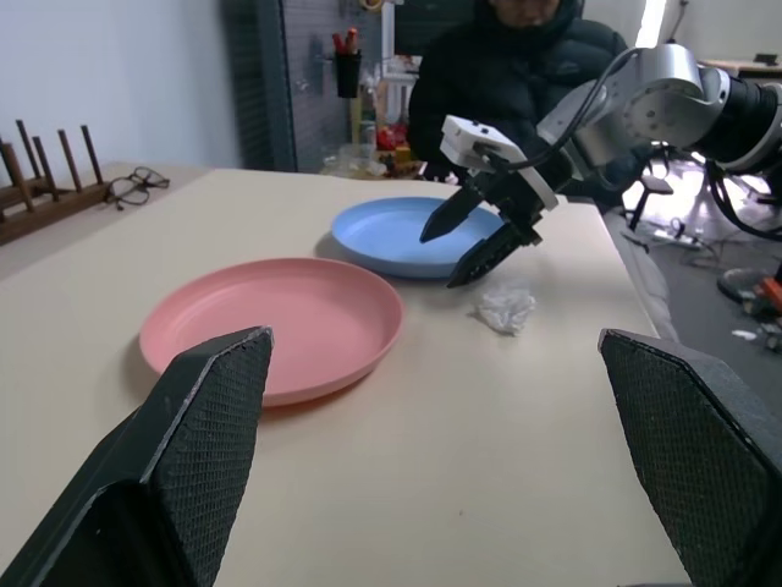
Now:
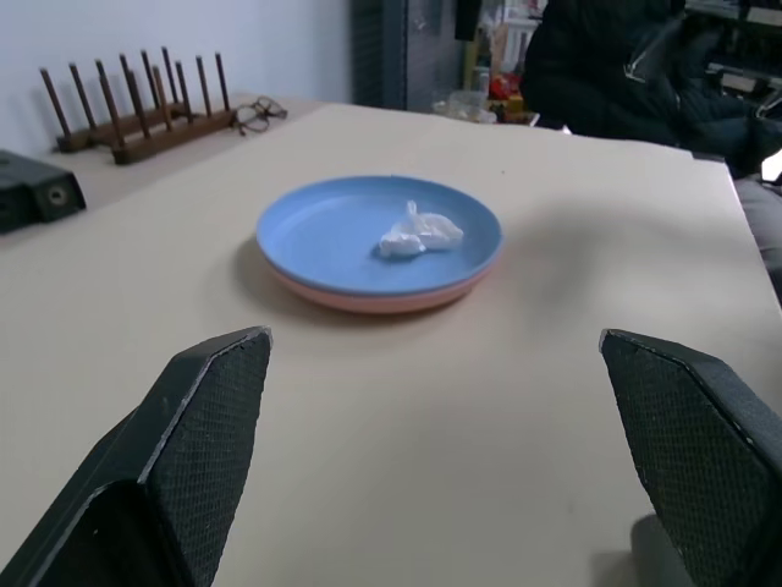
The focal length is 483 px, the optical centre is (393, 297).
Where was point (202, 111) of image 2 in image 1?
[69, 187]
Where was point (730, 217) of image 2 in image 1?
[606, 257]
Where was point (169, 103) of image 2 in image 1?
[28, 180]
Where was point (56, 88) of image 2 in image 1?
out of view
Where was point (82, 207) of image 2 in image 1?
out of view
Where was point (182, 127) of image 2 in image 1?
[46, 206]
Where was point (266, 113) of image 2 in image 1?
[146, 183]
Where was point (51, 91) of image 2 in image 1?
out of view
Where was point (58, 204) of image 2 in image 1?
out of view
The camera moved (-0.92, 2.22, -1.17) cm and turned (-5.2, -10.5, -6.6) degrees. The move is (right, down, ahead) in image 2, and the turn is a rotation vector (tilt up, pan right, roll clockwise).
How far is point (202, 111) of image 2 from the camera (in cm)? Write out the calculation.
Same point in image 1: (69, 187)
Lens distortion: small
Without the rotation = (69, 187) rotated by (5.2, 10.5, 6.6) degrees = (193, 123)
Disparity in y = 123 - 111 = 12 px
Pixels from centre = 123 - 297 = -174 px
Depth = (focal length * move down - pixels from centre * move ahead) / disparity = (483 * 2.22 - (-174) * (-1.17)) / 12 = (1072.26 - 203.58) / 12 = 868.68 / 12 = 72.4 cm
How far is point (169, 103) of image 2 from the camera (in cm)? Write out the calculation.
Same point in image 1: (28, 180)
Lens distortion: too large to triangulate
Depth ~ 72.3 cm
